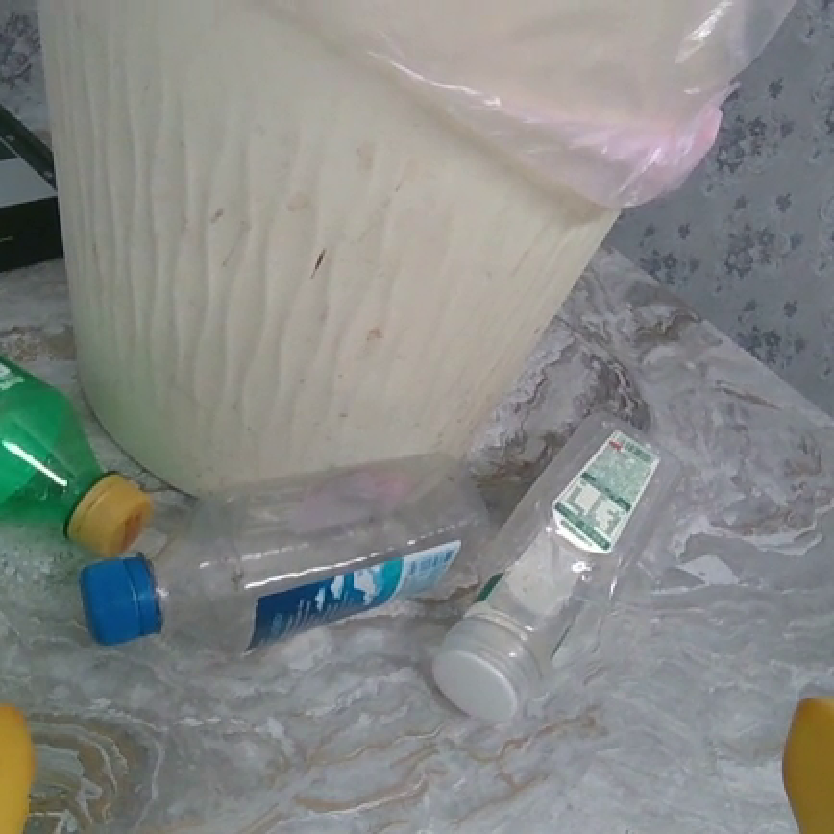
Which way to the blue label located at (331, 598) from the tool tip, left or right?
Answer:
Left!
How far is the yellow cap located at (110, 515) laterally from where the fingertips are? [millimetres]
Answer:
I'd say 111 millimetres to the left.
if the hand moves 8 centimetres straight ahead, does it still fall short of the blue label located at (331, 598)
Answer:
Yep.
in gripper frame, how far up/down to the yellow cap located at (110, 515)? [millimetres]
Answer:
Move the gripper 69 millimetres down.
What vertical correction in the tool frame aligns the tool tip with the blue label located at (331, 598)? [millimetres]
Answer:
Go 100 millimetres down.
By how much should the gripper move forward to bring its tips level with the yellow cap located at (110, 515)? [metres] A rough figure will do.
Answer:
0.18 metres or so.
